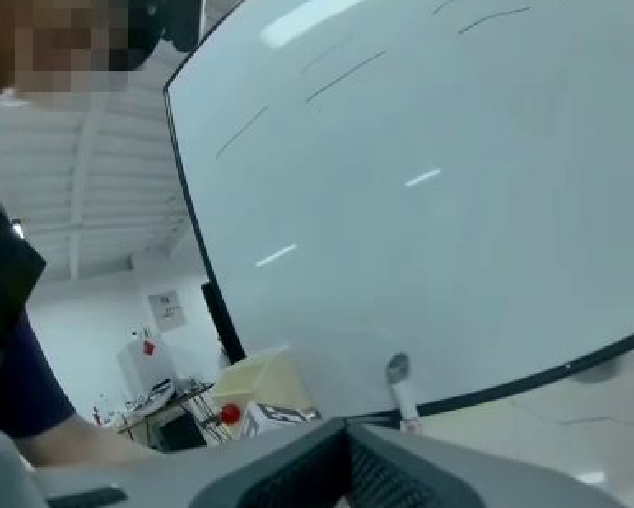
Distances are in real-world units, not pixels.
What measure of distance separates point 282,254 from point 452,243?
0.237m

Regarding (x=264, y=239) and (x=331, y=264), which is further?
(x=264, y=239)

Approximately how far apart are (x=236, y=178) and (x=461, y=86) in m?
0.360

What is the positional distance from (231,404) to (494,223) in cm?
41.3

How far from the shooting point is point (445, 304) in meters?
0.261

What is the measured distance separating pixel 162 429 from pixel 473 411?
2.742 m

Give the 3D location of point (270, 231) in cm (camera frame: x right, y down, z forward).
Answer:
(-7.1, -3.5, 38.6)

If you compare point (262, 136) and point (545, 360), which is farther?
point (262, 136)

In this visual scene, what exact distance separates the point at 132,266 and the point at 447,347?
3956 mm

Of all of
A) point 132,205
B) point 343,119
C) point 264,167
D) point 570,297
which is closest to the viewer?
point 570,297

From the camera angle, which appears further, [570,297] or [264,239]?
[264,239]

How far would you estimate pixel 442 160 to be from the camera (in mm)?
259

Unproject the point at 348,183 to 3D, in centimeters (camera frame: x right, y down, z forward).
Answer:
(3.9, -9.2, 31.9)

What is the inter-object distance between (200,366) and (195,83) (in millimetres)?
3516

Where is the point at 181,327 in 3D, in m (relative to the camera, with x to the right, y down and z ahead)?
(-1.915, 0.975, 3.200)

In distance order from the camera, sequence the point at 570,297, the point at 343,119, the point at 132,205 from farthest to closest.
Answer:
the point at 132,205, the point at 343,119, the point at 570,297

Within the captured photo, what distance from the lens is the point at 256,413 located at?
0.693 feet

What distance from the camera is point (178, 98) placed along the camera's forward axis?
52.5cm

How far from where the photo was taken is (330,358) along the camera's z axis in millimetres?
342

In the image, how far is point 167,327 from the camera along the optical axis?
3068 mm

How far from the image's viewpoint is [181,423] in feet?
6.833

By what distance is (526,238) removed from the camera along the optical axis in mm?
215

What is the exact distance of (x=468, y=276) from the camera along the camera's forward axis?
0.248 m
